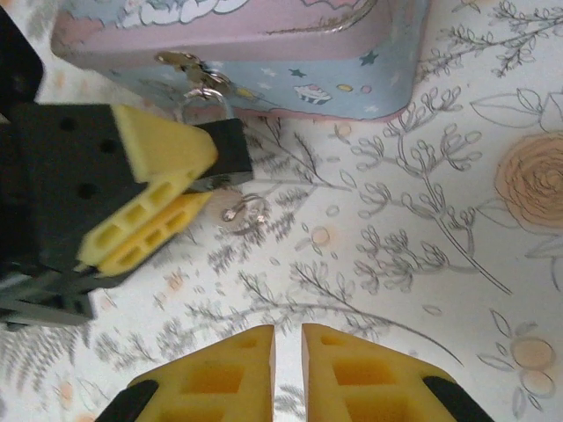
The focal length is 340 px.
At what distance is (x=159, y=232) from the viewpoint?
0.150 m

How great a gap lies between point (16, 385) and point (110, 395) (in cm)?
10.7

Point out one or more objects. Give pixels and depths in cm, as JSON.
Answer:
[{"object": "tin", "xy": [264, 53], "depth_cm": 12.3}, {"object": "padlock", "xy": [230, 148], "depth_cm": 14.4}, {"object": "key", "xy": [246, 209], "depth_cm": 19.2}]

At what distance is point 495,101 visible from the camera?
144 mm

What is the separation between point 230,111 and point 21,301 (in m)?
0.108

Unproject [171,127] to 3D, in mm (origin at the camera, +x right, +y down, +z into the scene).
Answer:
(-42, -31, 129)

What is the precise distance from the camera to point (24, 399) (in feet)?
0.831

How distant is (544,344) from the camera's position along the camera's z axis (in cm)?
12.2

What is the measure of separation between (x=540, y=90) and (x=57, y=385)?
0.330 metres

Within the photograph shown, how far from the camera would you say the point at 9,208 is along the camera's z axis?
106mm

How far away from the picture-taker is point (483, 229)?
138 mm

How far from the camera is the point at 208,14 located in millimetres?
124

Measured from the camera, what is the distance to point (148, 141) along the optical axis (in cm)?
12.0

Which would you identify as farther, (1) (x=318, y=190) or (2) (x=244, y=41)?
(1) (x=318, y=190)

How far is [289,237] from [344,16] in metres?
0.106

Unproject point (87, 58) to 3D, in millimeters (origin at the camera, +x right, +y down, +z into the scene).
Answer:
(-94, -73, 162)

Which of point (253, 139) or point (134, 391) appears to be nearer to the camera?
point (134, 391)

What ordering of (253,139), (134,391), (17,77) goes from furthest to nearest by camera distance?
(253,139) > (17,77) > (134,391)
